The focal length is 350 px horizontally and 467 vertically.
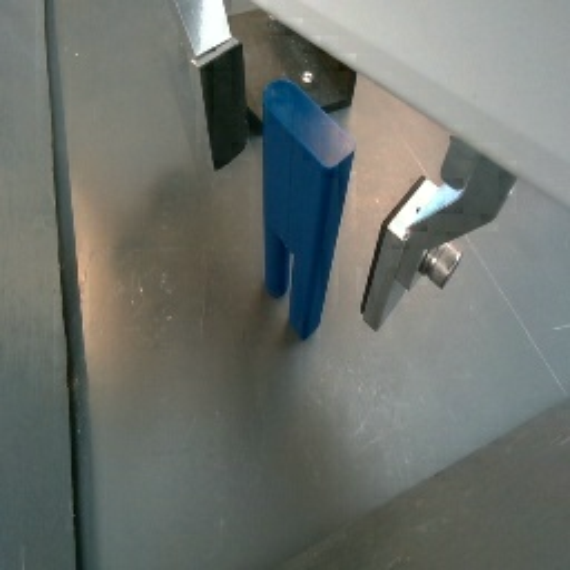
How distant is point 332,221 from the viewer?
13.4 centimetres

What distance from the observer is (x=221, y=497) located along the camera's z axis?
165mm

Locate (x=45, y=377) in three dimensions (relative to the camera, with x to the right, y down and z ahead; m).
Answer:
(-0.115, 0.034, 0.170)

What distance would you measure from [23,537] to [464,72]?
188 mm

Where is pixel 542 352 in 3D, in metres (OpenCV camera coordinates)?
(0.152, 0.029, 0.199)

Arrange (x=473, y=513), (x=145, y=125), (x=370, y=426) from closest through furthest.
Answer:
(x=473, y=513)
(x=370, y=426)
(x=145, y=125)

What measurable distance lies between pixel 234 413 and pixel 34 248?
0.135 metres

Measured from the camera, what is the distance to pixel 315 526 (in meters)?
0.161

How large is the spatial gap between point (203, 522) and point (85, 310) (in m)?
0.115

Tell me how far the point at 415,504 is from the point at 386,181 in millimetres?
163

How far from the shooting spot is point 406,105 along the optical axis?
286 mm

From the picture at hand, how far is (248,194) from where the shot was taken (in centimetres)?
24.2

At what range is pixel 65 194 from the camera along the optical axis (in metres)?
0.239

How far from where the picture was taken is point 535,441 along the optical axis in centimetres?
16.3

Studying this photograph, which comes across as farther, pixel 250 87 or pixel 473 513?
pixel 250 87

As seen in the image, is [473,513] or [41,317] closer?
[473,513]

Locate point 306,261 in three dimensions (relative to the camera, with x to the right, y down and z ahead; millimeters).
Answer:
(12, -8, 153)

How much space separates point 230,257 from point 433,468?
0.144 m

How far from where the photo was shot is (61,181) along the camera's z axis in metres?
0.243

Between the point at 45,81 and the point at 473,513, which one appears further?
the point at 45,81

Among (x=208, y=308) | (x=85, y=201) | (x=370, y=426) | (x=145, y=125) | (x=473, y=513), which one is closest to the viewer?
(x=473, y=513)

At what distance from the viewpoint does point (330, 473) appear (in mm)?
171
